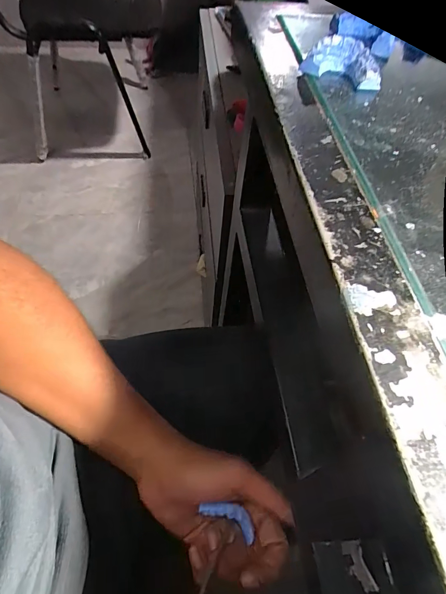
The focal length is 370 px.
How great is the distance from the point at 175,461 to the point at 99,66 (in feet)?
6.189

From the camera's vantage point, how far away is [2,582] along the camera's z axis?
184mm

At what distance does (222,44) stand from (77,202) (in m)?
0.833

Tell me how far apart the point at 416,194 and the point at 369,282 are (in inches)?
2.65

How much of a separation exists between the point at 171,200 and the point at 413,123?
1092 millimetres

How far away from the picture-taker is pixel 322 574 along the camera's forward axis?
0.217 meters

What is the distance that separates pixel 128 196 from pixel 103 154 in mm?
248

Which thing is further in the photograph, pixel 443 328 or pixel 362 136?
pixel 362 136

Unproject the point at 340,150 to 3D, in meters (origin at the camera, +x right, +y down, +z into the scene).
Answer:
(0.068, -0.085, 0.214)

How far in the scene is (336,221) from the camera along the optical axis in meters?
0.183

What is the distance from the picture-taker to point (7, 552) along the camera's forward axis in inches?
7.65

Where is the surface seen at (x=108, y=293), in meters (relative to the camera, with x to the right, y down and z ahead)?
(-0.342, -0.012, 1.108)

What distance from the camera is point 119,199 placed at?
1.293 metres

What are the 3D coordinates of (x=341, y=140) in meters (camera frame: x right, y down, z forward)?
(0.070, -0.092, 0.218)

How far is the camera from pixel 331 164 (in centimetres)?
20.7

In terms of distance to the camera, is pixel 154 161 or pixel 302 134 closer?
pixel 302 134

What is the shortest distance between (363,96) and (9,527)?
338mm

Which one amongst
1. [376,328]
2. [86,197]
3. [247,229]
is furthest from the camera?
[86,197]

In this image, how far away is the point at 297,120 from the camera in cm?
22.5

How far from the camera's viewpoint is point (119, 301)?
110.1 centimetres

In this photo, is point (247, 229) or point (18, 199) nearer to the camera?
point (247, 229)

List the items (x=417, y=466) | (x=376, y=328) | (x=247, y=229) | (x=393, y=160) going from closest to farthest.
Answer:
1. (x=417, y=466)
2. (x=376, y=328)
3. (x=393, y=160)
4. (x=247, y=229)

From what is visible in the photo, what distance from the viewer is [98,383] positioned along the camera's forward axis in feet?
0.962
